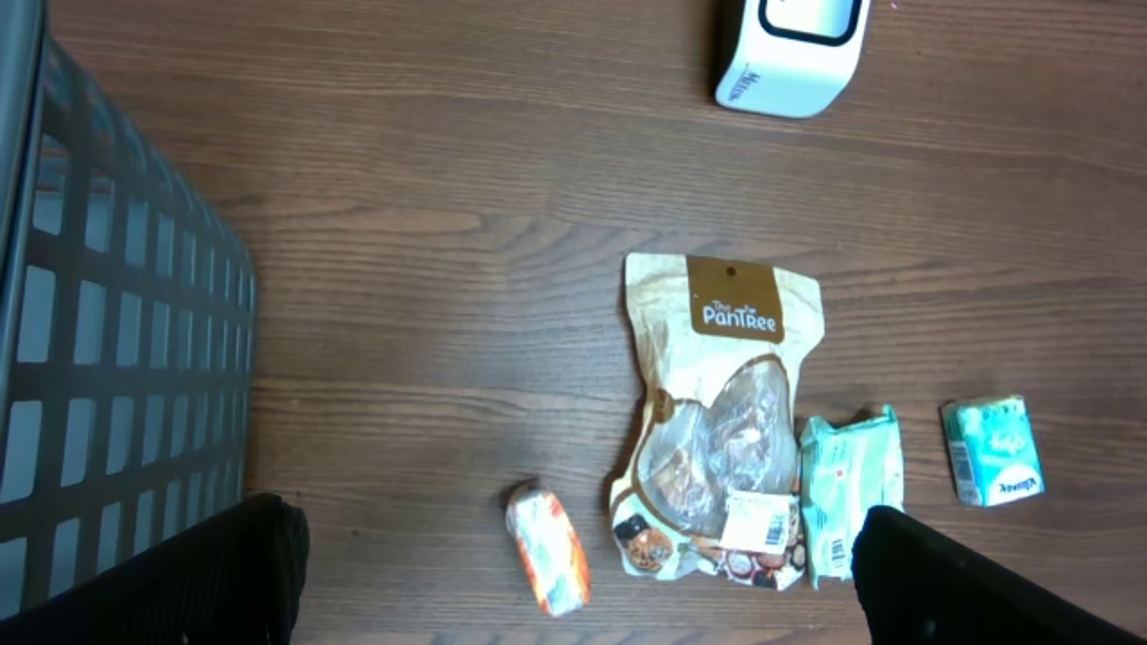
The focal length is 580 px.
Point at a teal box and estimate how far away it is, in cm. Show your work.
Position in the image: (997, 472)
Opposite edges: (982, 398), (1003, 501)
Apparent size = √((1003 - 982)² + (501 - 398)²) = 105 px
Physical size ≈ 7.7 cm
Depth = focal length · physical size / apparent size = 580 · 7.7 / 105 = 42.5 cm
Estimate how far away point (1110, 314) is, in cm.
48.8
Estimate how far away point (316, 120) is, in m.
0.406
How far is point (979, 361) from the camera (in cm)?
46.5
